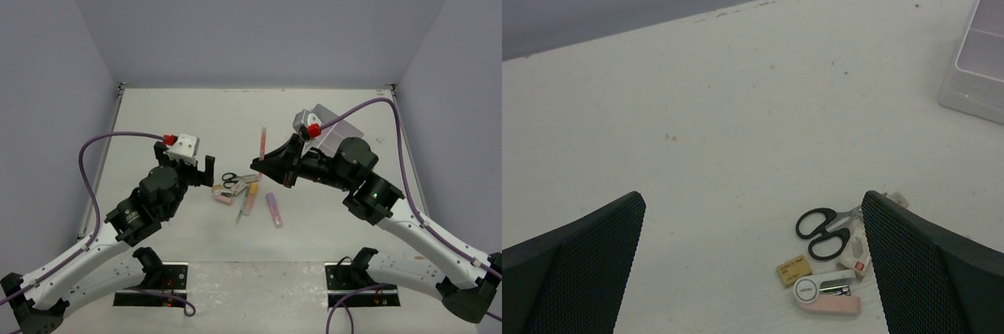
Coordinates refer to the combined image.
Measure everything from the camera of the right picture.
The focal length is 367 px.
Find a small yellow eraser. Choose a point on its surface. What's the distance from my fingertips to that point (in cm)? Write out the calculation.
Where the fingertips would meet: at (748, 217), depth ≈ 14.8 cm
Small yellow eraser: at (791, 269), depth ≈ 38.1 cm
Ahead = object depth - fingertip depth = 38.1 - 14.8 = 23.3 cm
Right of the fingertips ≈ 3.2 cm
Down from the fingertips ≈ 9.4 cm
Total distance = √(ahead² + right² + down²) = √(23.3² + 3.2² + 9.4²) = 25.3 cm
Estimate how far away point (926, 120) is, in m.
0.478
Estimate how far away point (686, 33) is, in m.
0.596
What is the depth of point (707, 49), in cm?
57.5
